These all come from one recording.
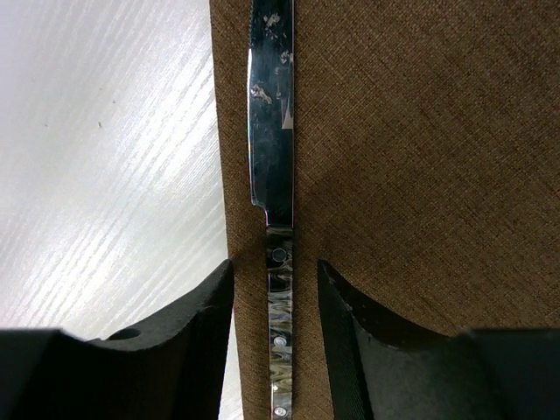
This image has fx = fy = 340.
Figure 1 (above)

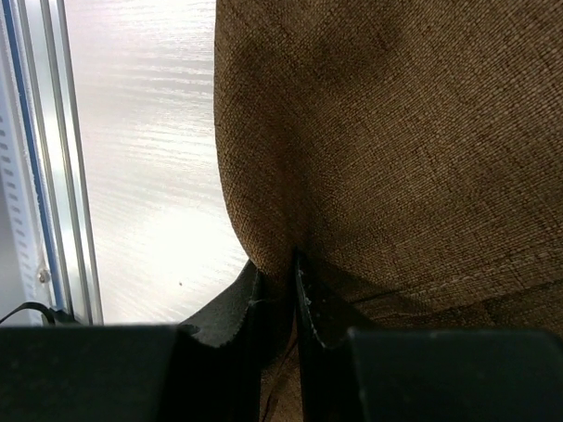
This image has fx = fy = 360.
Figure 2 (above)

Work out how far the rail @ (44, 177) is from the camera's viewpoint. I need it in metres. 0.273
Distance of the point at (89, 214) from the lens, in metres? 0.249
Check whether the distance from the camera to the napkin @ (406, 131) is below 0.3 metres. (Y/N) Y
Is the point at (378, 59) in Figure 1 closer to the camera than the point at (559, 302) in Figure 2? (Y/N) N
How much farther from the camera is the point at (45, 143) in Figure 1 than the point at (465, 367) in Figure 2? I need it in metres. 0.125
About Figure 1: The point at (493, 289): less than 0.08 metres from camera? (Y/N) N
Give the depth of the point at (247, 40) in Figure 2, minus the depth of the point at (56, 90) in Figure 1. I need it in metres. -0.024
